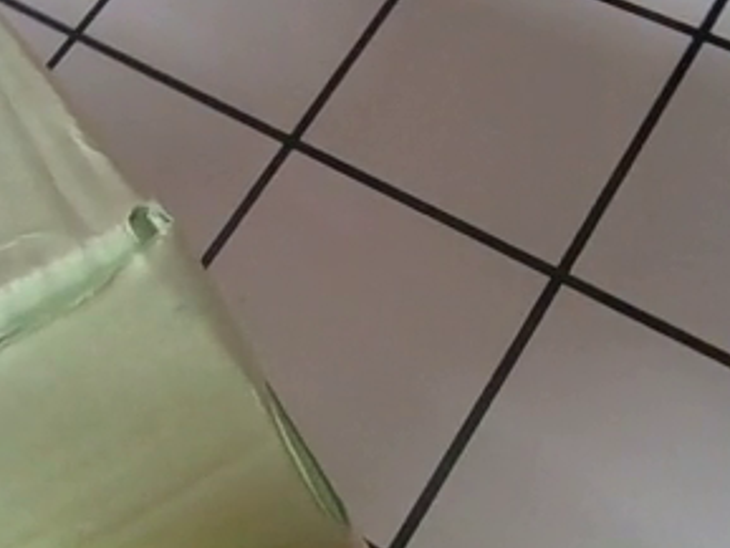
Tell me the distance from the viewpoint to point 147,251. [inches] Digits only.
3.2

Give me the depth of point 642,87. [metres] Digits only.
0.335

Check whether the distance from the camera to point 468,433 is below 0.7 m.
yes

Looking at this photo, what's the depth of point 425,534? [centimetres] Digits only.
28.5

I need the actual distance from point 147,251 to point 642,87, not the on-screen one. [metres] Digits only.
0.282

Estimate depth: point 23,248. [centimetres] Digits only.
8.6

